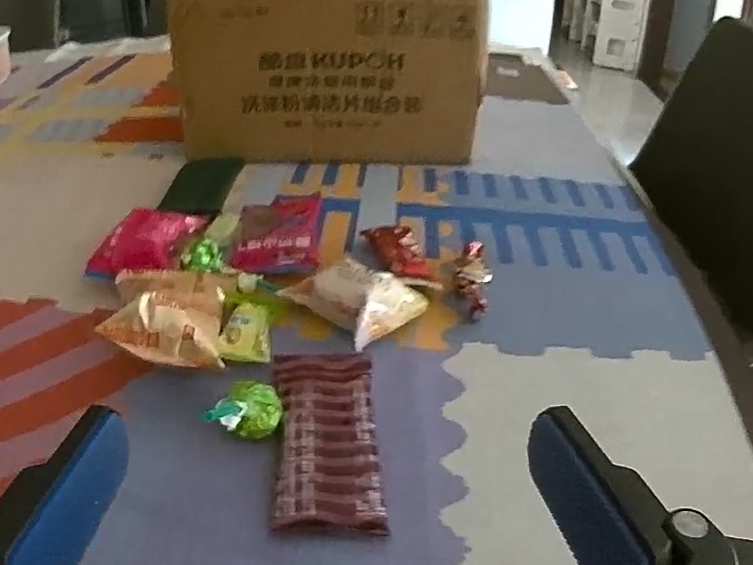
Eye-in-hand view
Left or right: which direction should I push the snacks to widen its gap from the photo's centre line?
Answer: left
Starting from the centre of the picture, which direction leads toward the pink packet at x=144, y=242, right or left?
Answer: left
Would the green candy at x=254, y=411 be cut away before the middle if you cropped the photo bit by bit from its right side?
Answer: no
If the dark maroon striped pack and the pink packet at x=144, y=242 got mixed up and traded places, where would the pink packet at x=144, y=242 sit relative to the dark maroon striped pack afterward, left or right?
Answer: right
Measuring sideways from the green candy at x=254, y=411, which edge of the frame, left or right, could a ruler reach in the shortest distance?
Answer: left
